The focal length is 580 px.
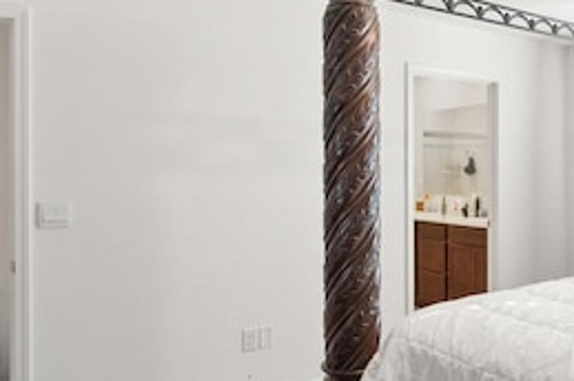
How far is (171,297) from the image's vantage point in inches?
131

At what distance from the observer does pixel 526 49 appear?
4.37 m

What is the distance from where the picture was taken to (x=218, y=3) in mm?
3387

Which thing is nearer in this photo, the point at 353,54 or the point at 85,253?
the point at 353,54

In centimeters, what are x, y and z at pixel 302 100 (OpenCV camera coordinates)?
(13, -54, 359)

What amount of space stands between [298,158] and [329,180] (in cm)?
139

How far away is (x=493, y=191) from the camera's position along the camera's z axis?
4313 mm

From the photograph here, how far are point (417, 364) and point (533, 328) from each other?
1.31 feet

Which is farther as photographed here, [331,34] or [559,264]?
[559,264]

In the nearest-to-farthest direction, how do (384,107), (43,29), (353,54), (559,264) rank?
(353,54), (43,29), (384,107), (559,264)

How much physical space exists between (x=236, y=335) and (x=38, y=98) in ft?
5.05

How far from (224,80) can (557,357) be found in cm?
246

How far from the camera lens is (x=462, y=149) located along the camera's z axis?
5.92 metres

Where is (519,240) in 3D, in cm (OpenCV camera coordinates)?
(188, 41, 439)

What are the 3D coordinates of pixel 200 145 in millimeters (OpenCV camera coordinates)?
(-412, -246, 3375)

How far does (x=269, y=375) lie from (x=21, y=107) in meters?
1.87

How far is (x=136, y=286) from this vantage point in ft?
10.7

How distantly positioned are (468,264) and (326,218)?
286cm

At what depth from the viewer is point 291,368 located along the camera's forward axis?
3.59 m

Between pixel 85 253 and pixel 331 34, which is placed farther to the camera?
pixel 85 253

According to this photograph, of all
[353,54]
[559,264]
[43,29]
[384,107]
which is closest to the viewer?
[353,54]

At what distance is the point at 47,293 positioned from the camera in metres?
3.11

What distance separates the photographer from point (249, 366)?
11.5ft
